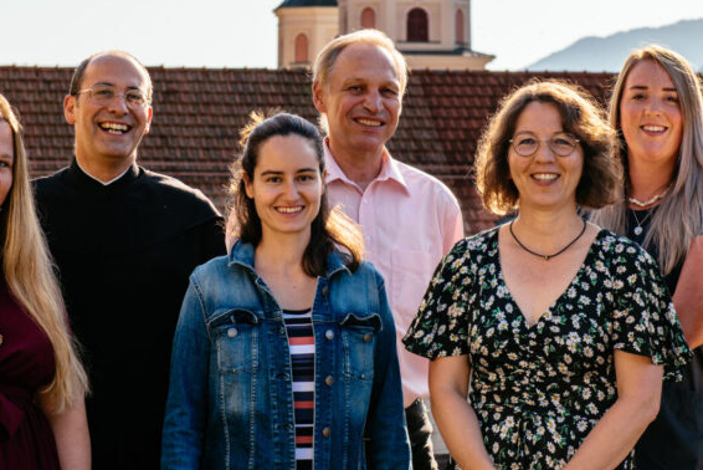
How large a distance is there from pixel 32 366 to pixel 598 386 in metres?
1.34

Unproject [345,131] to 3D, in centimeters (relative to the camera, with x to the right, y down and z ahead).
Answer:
(-2, -31, 414)

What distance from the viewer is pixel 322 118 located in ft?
14.5

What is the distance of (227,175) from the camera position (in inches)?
846

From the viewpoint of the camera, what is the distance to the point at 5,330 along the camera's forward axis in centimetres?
332

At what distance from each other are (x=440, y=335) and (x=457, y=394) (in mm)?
149

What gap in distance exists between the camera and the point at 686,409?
3693mm

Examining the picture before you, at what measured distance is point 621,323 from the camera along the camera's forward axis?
10.7 ft

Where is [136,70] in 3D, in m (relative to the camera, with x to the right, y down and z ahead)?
(-0.62, -0.48, 4.06)

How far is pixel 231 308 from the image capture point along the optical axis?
3355mm

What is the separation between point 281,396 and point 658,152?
126 cm

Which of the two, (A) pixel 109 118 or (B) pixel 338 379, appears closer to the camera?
(B) pixel 338 379

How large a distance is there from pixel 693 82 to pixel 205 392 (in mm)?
1566

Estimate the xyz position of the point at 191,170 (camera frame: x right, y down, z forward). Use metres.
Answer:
(-2.42, -0.97, 21.30)

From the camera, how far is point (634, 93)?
151 inches

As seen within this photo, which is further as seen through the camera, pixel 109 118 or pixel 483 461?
pixel 109 118

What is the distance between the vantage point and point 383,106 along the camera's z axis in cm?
414

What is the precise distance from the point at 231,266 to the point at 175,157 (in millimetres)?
18101

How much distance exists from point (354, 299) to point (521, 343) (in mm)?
436

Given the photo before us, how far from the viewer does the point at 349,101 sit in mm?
4120

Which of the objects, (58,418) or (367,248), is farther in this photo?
(367,248)
